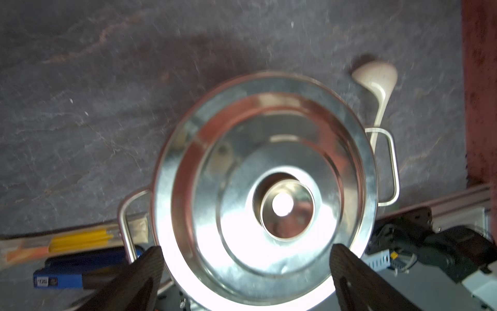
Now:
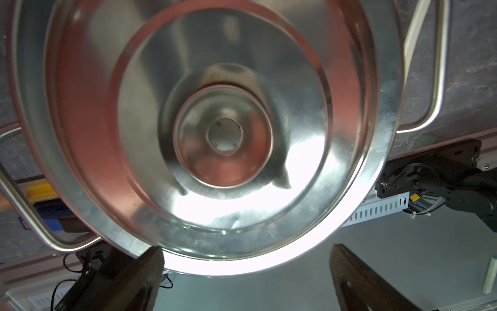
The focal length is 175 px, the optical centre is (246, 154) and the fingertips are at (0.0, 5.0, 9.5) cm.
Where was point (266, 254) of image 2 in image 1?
[300, 297]
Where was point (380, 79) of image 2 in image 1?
[365, 174]
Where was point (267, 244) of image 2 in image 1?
[302, 288]
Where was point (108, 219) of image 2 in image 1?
[185, 264]
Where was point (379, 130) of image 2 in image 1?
[368, 203]
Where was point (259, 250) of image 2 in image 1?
[297, 294]
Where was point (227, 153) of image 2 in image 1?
[284, 216]
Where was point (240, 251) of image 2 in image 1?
[283, 294]
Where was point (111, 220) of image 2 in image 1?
[186, 268]
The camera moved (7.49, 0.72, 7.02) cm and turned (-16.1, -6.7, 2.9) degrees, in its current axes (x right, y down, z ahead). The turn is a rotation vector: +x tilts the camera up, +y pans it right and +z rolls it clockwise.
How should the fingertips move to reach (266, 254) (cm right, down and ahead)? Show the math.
In image 1: (300, 297)
Lens distortion: small
Without the rotation = (300, 297) rotated by (16.1, 6.7, -2.9) degrees = (318, 230)
Parallax in x = 318 - 266 = 52 px
Pixels from centre = 318 - 246 = 72 px
Depth = (focal length * move right - pixels from centre * move ahead) / parallax = (175 * 7.49 - 72 * 7.02) / 52 = (1310.75 - 505.44) / 52 = 805.31 / 52 = 15.5 cm
Right of the camera: about 1.8 cm
Down from the camera: about 8.3 cm
Offset = (right, down, depth) - fingertips = (1.8, 8.3, 15.5) - (0.0, 5.0, 9.5) = (1.8, 3.3, 6.0) cm
Between the fingers? no
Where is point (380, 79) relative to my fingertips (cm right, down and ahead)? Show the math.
In image 1: (365, 174)
Lens distortion: small, but non-square pixels can throw off triangulation
Estimated depth: about 12.8 cm
Right of the camera: about 9.9 cm
Down from the camera: about -5.1 cm
Offset = (right, down, depth) - fingertips = (9.9, -5.1, 12.8) - (0.0, 5.0, 9.5) = (9.9, -10.1, 3.3) cm
Between the fingers? no
